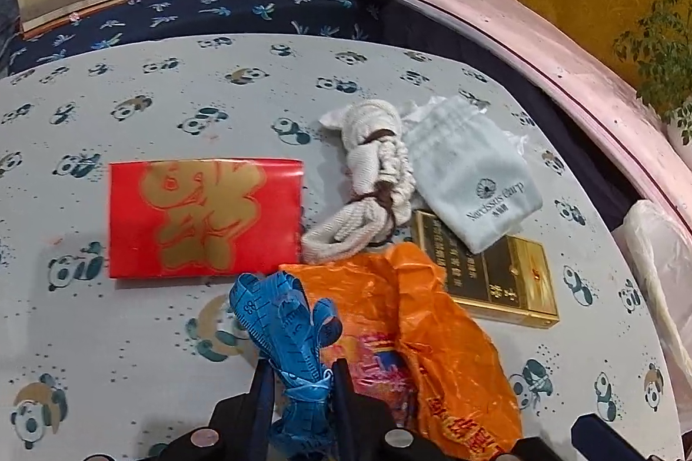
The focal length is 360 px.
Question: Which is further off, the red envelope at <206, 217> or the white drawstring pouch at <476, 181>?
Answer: That would be the white drawstring pouch.

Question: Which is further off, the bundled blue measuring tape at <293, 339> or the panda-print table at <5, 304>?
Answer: That would be the panda-print table.

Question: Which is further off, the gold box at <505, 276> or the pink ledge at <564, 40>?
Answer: That would be the pink ledge.

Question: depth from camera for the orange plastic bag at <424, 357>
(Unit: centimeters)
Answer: 14.5 centimeters, roughly.

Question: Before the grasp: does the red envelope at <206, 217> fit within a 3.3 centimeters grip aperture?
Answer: no

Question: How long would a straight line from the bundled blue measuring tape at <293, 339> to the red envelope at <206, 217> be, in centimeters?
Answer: Around 7.6 centimeters, point to point.

